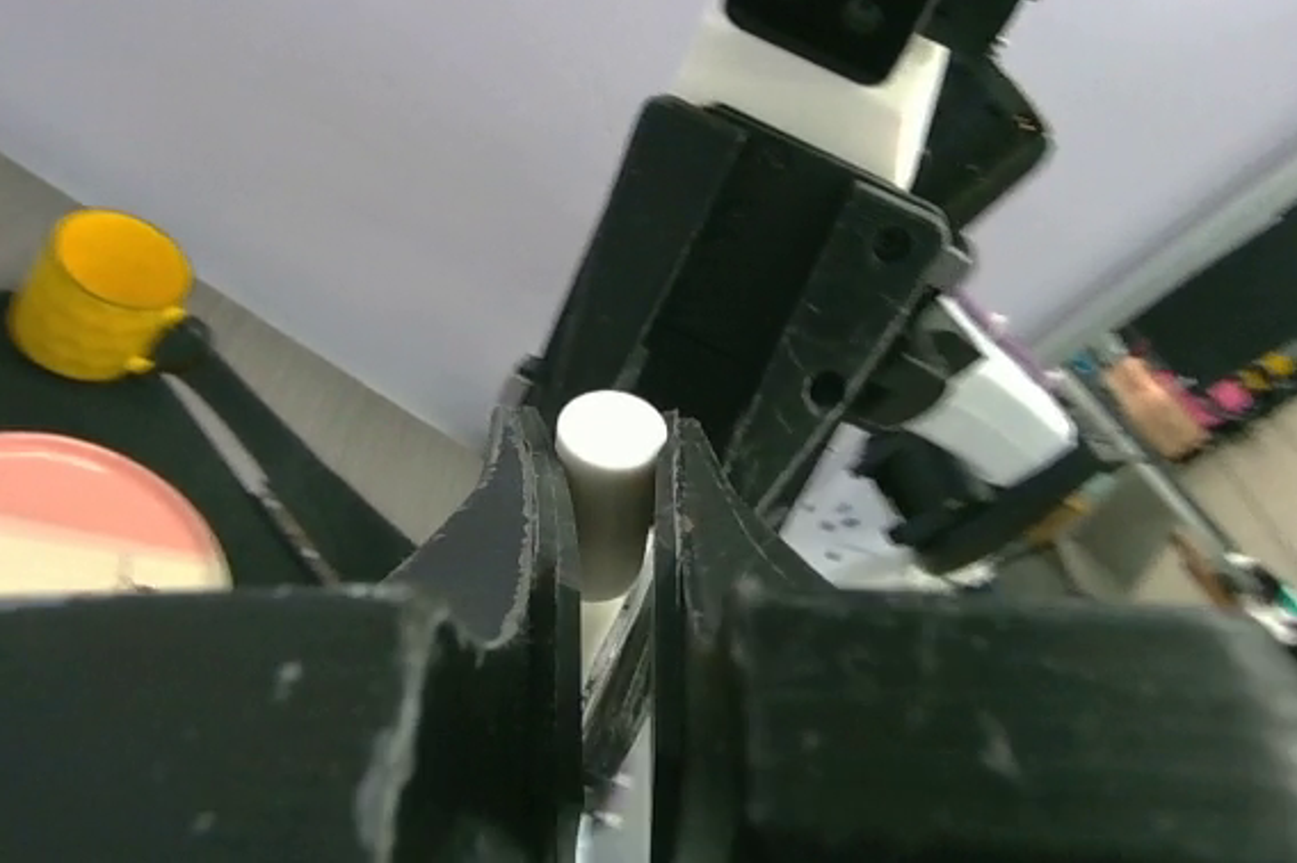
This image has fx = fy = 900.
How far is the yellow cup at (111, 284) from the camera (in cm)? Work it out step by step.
Physical span ≈ 11.3 cm
Endpoints: (59, 373), (147, 224)
Span in pixels = √((147 - 59)² + (373 - 224)²) = 173 px
Depth = focal length × physical span / span in pixels = 900 × 11.3 / 173 = 58.8 cm
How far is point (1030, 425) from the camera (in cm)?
45.5
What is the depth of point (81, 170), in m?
0.734
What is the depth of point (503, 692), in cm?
4.8
